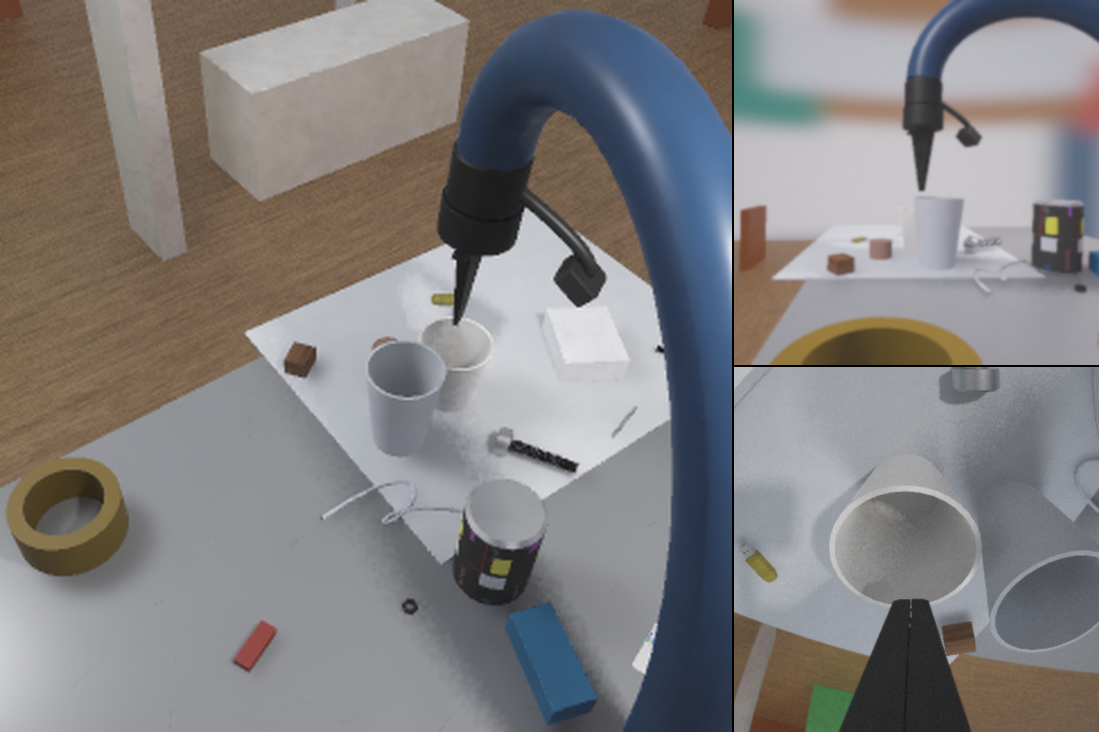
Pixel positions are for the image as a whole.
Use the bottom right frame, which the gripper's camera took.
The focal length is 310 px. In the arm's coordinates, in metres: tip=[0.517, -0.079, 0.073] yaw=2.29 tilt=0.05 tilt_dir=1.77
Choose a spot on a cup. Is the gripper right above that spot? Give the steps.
Cup: pixel (905, 535)
Spot straight below the gripper: (909, 493)
Offset right in the image ≈ -0.005 m
Offset up in the image ≈ -0.027 m
Image right, in the arm's axes = (cos(yaw), sin(yaw)) = (cos(2.29), sin(2.29)) = (-0.659, 0.752)
Image up, in the arm's axes = (-sin(yaw), cos(yaw)) = (-0.752, -0.659)
Move = offset right · image right + offset up · image up = -0.005 · (-0.659, 0.752) + (-0.027) · (-0.752, -0.659) = (0.024, 0.014) m
Target = tip + move = (0.517, -0.079) + (0.024, 0.014) = (0.541, -0.065) m
Distance to move = √(0.024² + 0.014²) = 0.028 m
Lined up (within 0.02 m)? 0.028 ≥ 0.02, so no
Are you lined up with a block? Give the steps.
Block: pixel (958, 638)
Spot straight below the gripper: (909, 493)
Offset right in the image ≈ 0.039 m
Offset up in the image ≈ -0.157 m
Image right, in the arm's axes = (cos(yaw), sin(yaw)) = (cos(2.29), sin(2.29)) = (-0.659, 0.752)
Image up, in the arm's axes = (-sin(yaw), cos(yaw)) = (-0.752, -0.659)
Move = offset right · image right + offset up · image up = 0.039 · (-0.659, 0.752) + (-0.157) · (-0.752, -0.659) = (0.092, 0.133) m
Target = tip + move = (0.517, -0.079) + (0.092, 0.133) = (0.609, 0.054) m
Distance to move = √(0.092² + 0.133²) = 0.162 m
Lined up (within 0.02 m)? 0.162 ≥ 0.02, so no
